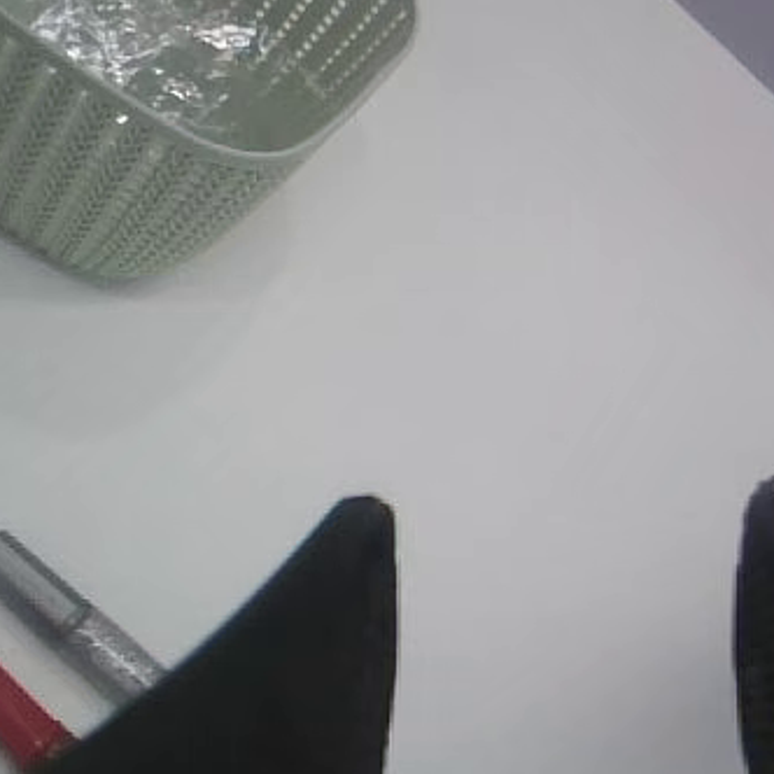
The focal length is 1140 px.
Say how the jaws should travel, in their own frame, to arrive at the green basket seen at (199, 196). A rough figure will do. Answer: The gripper should go 4 inches to the left, 1 inch down and 9 inches forward.
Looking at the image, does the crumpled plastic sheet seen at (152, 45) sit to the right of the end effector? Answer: Nope.
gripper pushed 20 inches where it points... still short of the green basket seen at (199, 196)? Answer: Nope.
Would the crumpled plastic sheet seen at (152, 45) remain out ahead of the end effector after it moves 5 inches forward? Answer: Yep.
